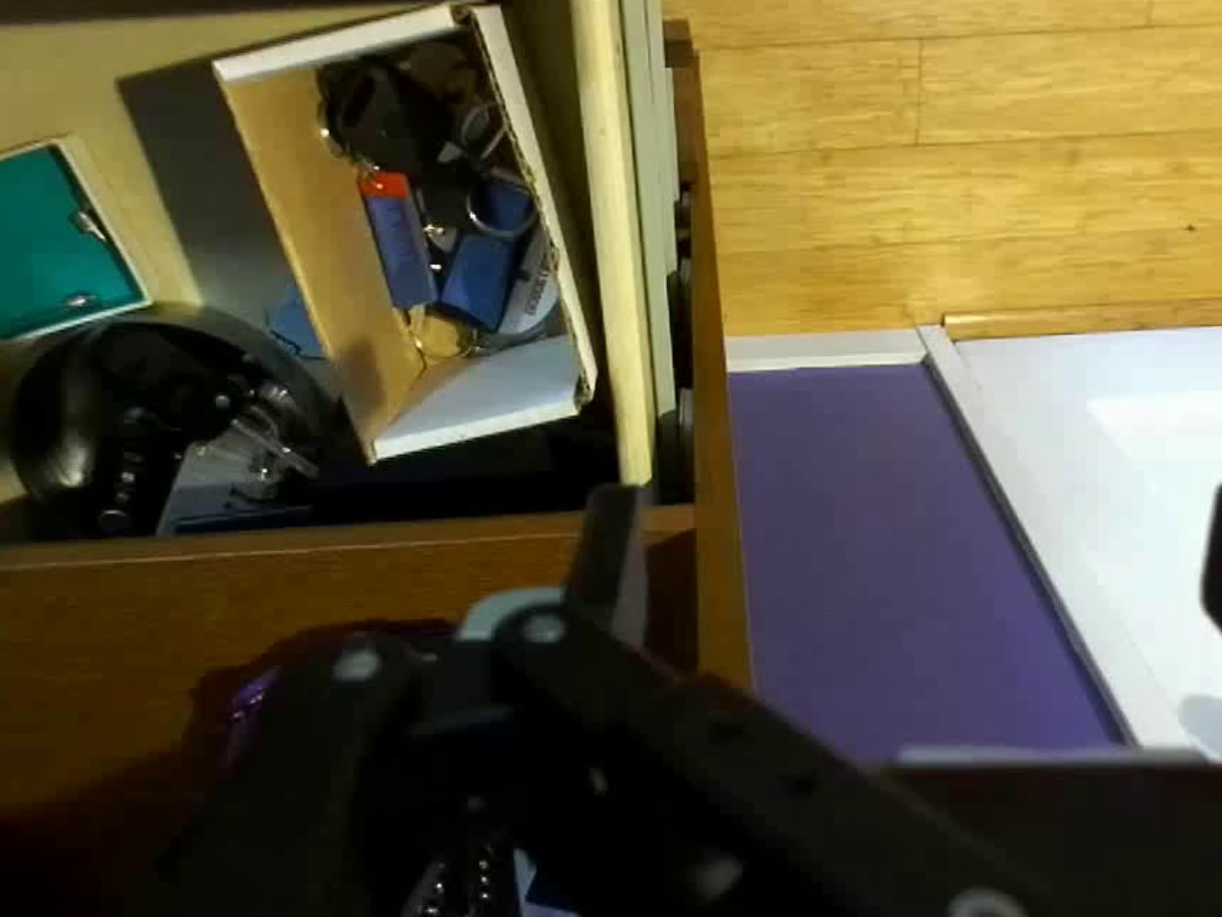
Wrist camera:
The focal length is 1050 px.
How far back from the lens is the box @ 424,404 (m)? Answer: ~0.41 m
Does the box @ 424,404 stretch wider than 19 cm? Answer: no
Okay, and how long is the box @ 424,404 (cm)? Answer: ~14 cm
